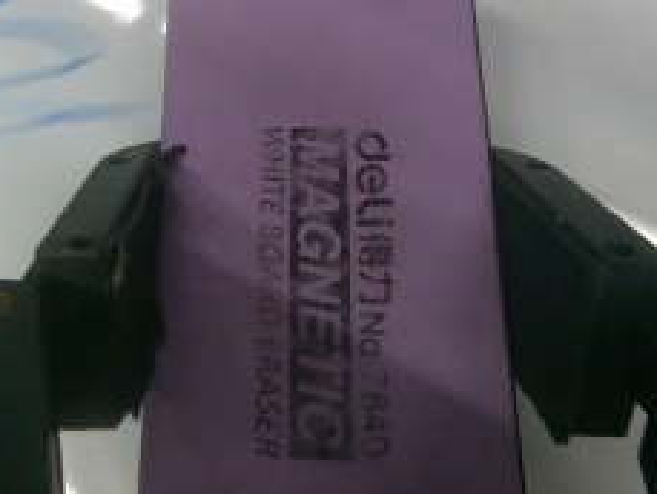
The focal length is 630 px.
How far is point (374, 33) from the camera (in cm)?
9.0
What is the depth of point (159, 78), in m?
0.134
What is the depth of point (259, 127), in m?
0.089
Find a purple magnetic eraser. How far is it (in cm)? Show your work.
Location: (331, 389)
Edge pixels: (164, 225), (492, 225)
Apparent span = 492 − 164 = 328 px
Physical span ≈ 4.4 cm
Distance from the camera = focal length × physical span ÷ apparent span = 630 × 4.4 ÷ 328 = 8.5 cm
